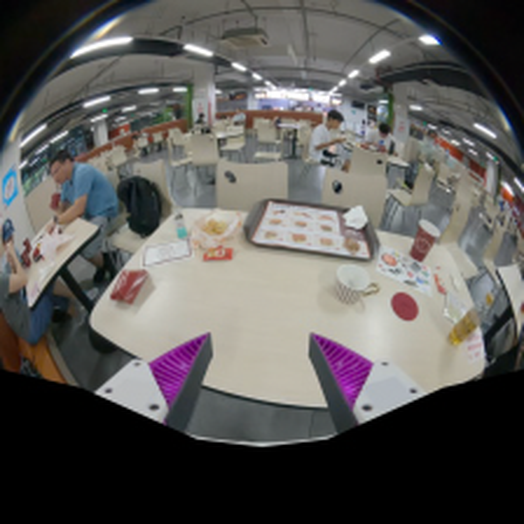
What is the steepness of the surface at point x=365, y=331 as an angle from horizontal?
Around 0°.

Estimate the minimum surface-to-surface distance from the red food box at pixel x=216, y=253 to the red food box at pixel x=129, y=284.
Around 6.3 inches.

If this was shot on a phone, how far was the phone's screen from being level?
Around 46°.

